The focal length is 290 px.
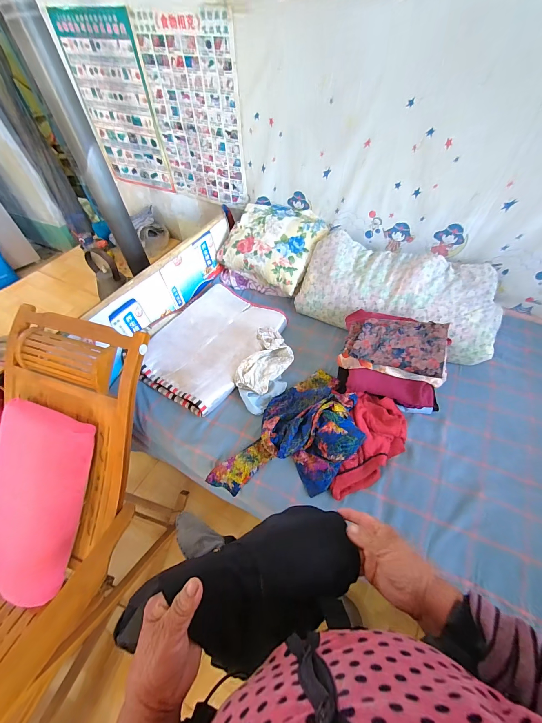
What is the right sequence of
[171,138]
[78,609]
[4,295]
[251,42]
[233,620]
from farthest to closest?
[4,295] > [171,138] > [251,42] > [78,609] > [233,620]

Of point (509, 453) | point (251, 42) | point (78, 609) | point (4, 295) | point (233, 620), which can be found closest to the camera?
point (233, 620)

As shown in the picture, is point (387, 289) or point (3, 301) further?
point (3, 301)

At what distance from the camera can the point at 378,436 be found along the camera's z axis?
2.727ft

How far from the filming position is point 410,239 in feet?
3.787

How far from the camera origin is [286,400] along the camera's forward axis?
3.152 ft

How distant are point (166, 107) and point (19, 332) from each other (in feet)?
3.605

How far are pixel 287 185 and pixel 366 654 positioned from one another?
1392 millimetres

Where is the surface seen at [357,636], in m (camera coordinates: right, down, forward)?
(0.086, 0.272, 0.289)

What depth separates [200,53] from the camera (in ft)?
3.407

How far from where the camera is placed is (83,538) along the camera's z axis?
85.6cm

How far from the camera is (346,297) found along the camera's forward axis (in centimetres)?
108.5

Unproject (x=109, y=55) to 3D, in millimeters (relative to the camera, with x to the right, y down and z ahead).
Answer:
(-661, -1255, 1198)

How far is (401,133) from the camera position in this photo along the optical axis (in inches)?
36.80

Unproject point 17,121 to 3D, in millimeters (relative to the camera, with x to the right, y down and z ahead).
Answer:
(-1635, -1548, 1881)

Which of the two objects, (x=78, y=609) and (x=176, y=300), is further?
(x=176, y=300)

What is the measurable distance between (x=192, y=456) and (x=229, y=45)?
1.362 meters

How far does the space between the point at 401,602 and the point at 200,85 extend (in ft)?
5.277

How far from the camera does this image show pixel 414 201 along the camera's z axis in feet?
3.473

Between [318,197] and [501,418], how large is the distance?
1.033 metres

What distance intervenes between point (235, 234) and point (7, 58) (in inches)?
77.45

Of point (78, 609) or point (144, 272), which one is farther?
point (144, 272)

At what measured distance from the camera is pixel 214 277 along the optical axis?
132.5 centimetres
